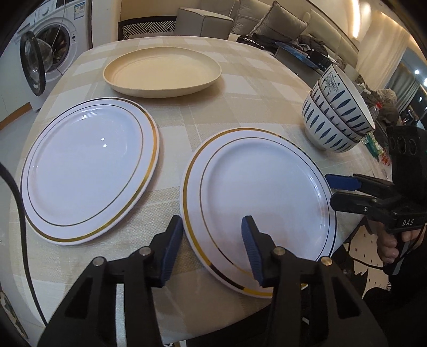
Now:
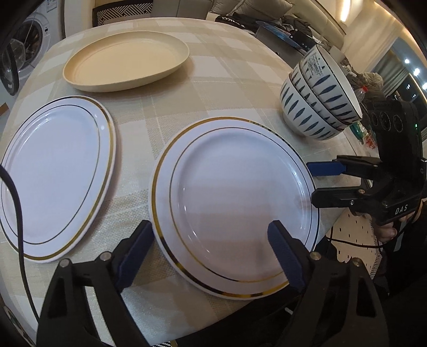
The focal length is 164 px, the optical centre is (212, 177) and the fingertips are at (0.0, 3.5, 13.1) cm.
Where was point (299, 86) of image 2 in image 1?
[318, 102]
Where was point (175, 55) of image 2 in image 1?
[209, 72]
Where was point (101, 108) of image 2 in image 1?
[143, 110]
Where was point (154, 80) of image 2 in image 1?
[191, 92]
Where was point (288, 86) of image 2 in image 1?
[309, 103]
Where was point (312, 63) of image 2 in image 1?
[330, 81]
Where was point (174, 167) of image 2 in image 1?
[204, 168]
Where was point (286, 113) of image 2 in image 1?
[307, 127]
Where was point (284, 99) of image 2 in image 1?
[306, 115]
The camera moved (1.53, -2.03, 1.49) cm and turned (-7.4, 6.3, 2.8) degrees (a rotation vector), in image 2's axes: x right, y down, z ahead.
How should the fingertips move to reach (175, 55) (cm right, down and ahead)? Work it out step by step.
In image 1: (209, 72)
Lens distortion: too large to triangulate
Estimated depth ≈ 20.2 cm
Right of the camera ≈ -5.8 cm
Down from the camera ≈ -19.3 cm
Offset = (right, down, depth) - fingertips = (-5.8, -19.3, 20.2) - (0.0, 3.5, 13.1) = (-5.8, -22.8, 7.1) cm
Between the fingers? no
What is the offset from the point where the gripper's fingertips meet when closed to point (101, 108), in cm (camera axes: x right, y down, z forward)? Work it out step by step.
In image 1: (143, 110)
Lens distortion: too large to triangulate
Estimated depth ≈ 13.5 cm
Right of the camera ≈ -11.9 cm
Down from the camera ≈ -7.4 cm
Offset = (right, down, depth) - fingertips = (-11.9, -7.4, 13.5) - (0.0, 3.5, 13.1) = (-11.9, -10.9, 0.4) cm
Between the fingers? no
